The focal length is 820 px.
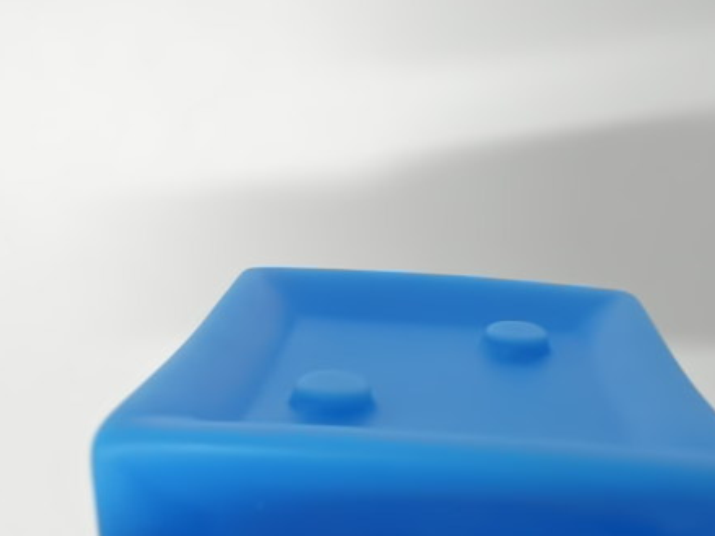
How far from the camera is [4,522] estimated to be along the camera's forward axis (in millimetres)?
245

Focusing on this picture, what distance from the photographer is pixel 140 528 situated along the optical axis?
7.2 cm

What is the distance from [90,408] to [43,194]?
59 mm

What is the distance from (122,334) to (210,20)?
0.085 metres

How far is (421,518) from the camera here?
0.225ft

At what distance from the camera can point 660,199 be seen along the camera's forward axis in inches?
8.15

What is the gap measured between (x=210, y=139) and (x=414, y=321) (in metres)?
0.128

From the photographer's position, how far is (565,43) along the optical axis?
200 mm

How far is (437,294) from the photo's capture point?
0.339 ft

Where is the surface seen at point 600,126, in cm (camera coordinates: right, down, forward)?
(6.1, -3.6, 20.4)

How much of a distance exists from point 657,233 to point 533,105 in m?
0.047

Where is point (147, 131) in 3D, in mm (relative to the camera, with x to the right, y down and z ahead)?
(-52, -34, 215)

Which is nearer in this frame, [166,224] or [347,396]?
[347,396]

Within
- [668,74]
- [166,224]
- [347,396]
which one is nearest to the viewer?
[347,396]

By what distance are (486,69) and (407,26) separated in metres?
0.021

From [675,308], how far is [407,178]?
0.079m

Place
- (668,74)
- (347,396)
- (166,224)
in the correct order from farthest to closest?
(166,224)
(668,74)
(347,396)

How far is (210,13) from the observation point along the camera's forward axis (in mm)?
207

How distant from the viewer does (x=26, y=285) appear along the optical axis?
0.227 meters

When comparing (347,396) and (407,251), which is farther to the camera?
(407,251)

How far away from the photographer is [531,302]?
0.104 meters

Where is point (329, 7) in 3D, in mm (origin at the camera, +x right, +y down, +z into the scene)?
(-6, -62, 204)
